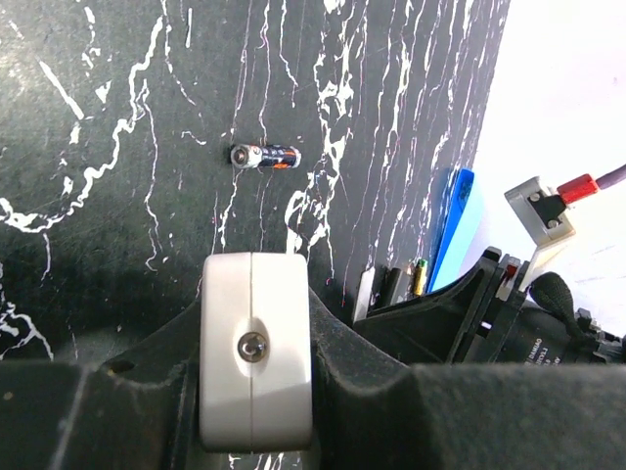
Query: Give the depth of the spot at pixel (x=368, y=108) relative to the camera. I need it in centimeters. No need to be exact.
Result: 29 cm
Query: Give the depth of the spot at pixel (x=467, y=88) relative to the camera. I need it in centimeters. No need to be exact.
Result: 53 cm
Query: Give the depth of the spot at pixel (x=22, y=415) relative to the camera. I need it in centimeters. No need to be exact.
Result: 3 cm
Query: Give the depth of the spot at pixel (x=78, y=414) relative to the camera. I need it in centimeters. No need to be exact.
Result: 4 cm
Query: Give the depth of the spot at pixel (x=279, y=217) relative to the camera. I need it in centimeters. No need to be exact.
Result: 22 cm
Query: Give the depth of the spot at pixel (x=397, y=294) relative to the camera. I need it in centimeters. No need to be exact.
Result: 41 cm
